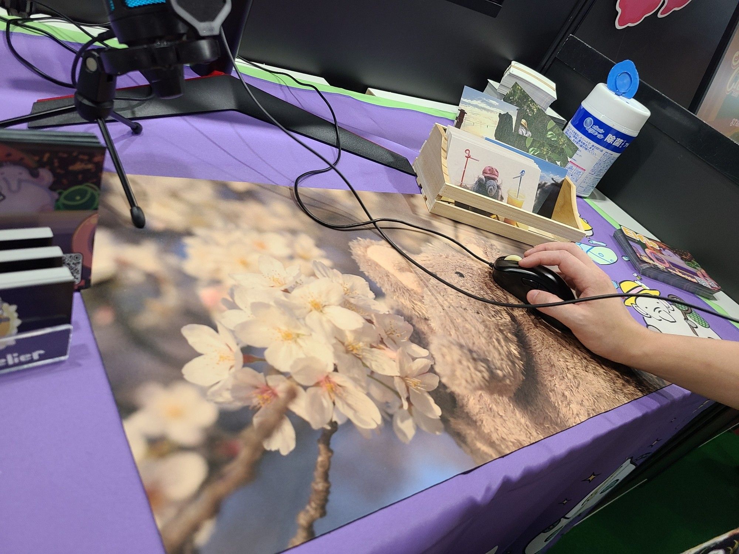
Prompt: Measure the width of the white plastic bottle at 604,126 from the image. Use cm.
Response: 10.0 centimeters

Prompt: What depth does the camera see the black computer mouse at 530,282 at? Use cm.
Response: 69.9 centimeters

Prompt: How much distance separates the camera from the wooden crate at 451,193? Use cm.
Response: 78.1 centimeters

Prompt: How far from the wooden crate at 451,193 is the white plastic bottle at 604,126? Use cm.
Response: 34.4 centimeters

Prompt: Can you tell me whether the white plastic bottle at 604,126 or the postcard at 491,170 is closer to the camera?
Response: the postcard

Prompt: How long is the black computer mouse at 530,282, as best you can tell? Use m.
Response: 0.113 meters

